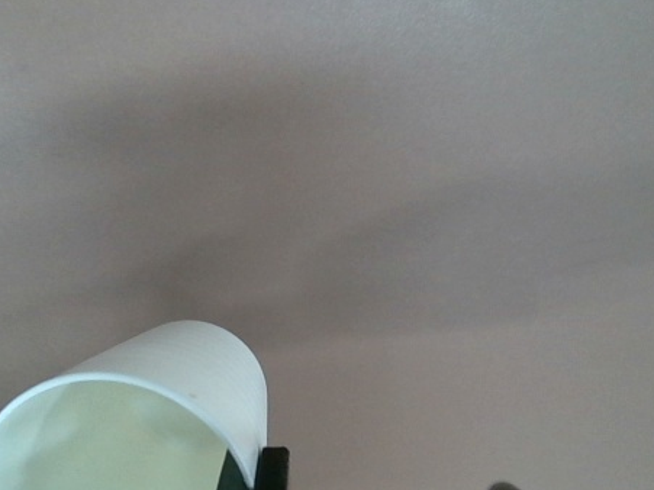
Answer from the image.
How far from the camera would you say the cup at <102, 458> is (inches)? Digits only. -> 7.3
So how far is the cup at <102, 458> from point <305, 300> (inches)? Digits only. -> 5.1
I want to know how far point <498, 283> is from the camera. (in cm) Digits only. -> 28.5
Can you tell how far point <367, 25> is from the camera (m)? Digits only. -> 0.246
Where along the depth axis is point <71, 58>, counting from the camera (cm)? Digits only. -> 25.0
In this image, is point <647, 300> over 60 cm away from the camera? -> no
